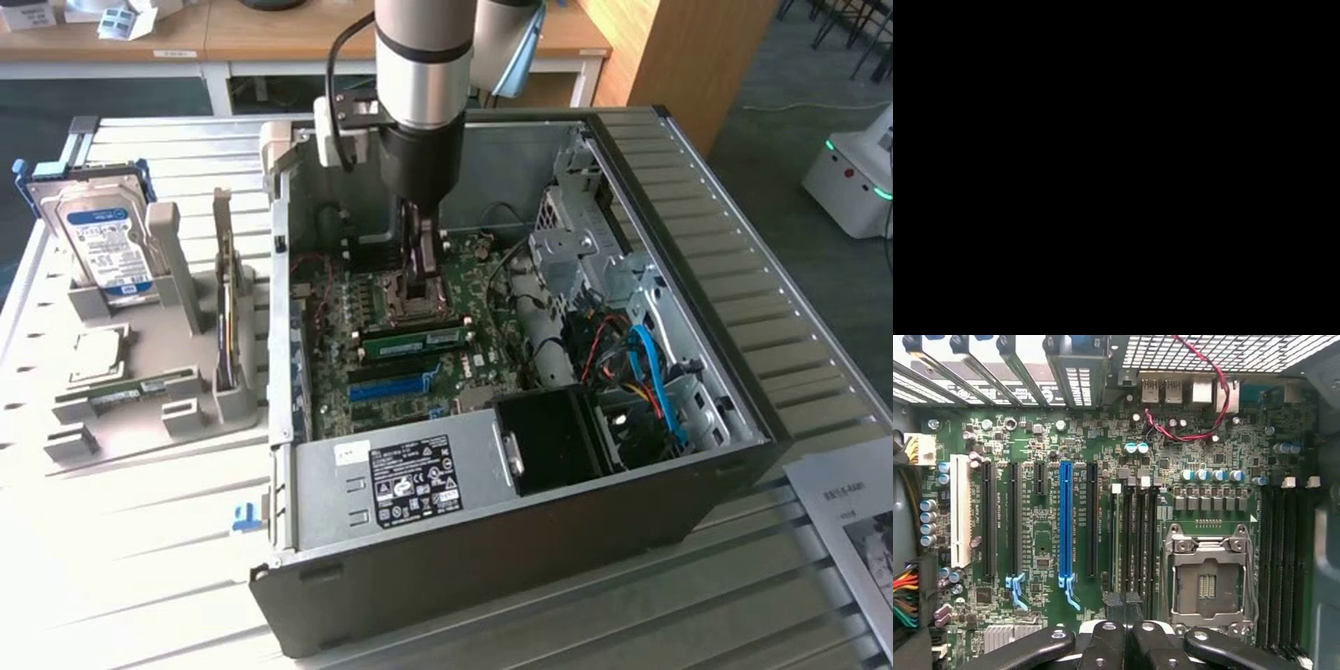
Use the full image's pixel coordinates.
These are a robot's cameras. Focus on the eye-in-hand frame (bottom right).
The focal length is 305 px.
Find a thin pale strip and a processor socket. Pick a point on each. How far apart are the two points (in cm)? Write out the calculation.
Thin pale strip: pixel (1117, 530), depth ≈ 23.1 cm
Processor socket: pixel (1206, 580), depth ≈ 25.0 cm
Gap in the image plane ≈ 8.7 cm
Depth gap = 25.0 − 23.1 = 1.9 cm
Straight-line distance = √(gap in the image plane² + depth gap²) = √(8.7² + 1.9²) = 8.9 cm
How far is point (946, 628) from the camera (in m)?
0.244
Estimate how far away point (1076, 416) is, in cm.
24.3
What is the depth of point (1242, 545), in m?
0.246
